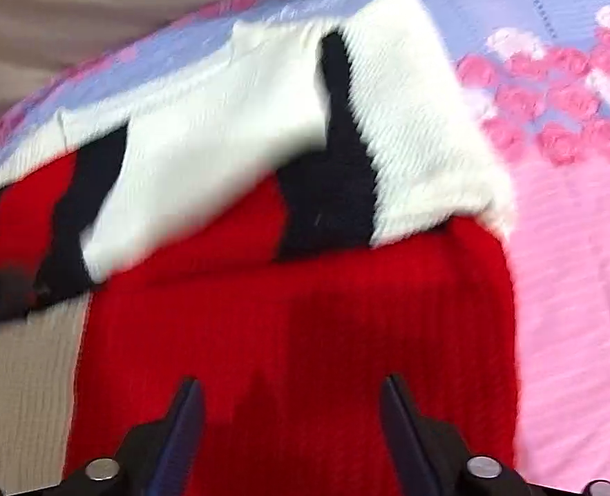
From the camera's viewpoint, the closer of the surface at column 294, row 332 and the surface at column 330, row 453 is the surface at column 330, row 453.
The surface at column 559, row 284 appears at a camera distance of 16.3 centimeters.
The surface at column 568, row 173 and the surface at column 528, row 254 are 5.6 centimeters apart.
